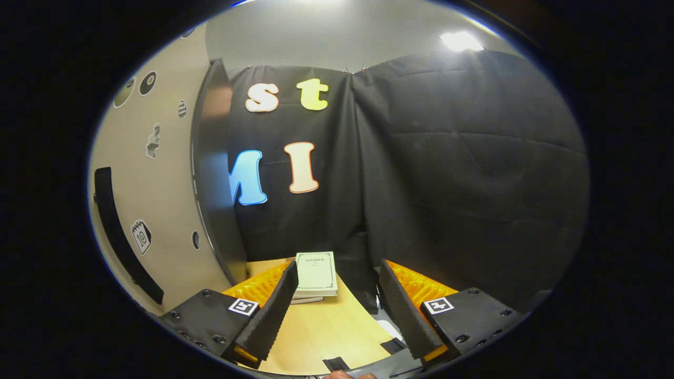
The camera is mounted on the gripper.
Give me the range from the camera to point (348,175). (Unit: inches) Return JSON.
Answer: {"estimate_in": 39.8}
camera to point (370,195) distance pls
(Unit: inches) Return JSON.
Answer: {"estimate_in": 36.4}
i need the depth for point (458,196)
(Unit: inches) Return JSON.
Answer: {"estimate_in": 21.6}
